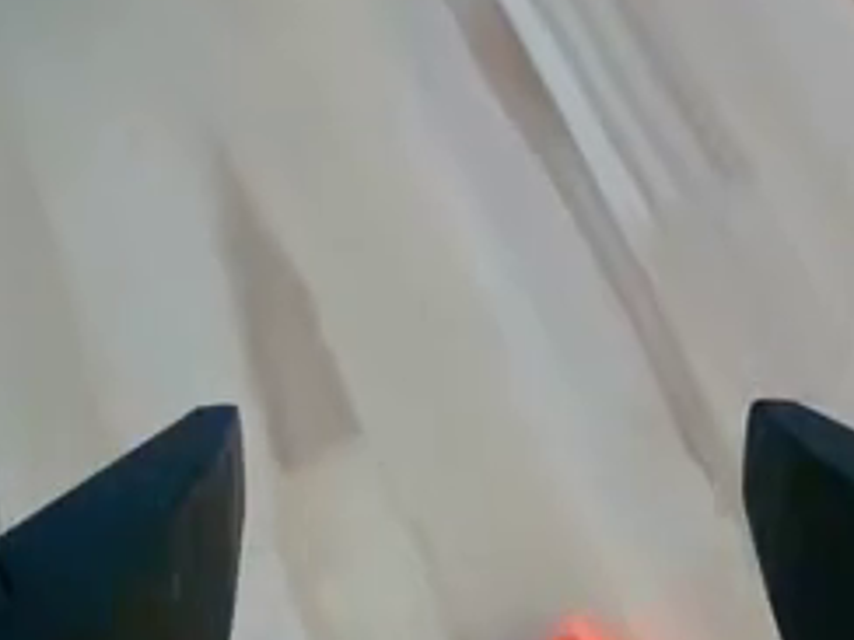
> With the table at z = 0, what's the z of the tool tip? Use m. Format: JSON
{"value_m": 0.205}
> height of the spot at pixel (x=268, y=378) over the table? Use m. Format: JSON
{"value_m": 0.000}
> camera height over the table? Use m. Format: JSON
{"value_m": 0.312}
